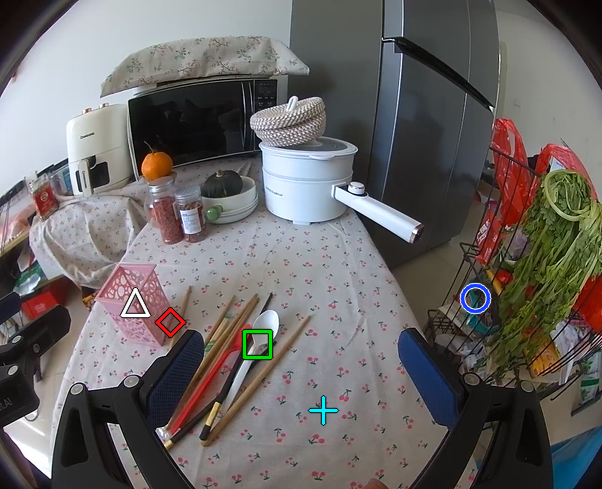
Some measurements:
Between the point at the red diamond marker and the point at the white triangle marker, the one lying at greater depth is the point at the red diamond marker.
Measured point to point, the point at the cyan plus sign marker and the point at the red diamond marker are 10.3 inches apart.
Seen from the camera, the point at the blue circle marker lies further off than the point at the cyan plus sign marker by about 2.9 inches.
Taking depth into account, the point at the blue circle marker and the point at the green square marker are 13.8 inches apart.
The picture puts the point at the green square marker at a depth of 11.6 inches.
